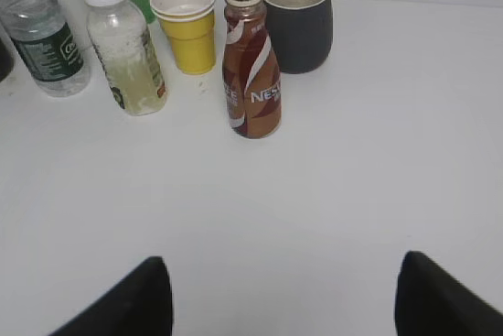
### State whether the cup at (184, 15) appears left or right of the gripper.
Left!

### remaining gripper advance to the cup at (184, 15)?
About 16.0 in, forward only.

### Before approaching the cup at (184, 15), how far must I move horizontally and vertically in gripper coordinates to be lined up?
Move the gripper 3.9 in to the left and 2.0 in up.

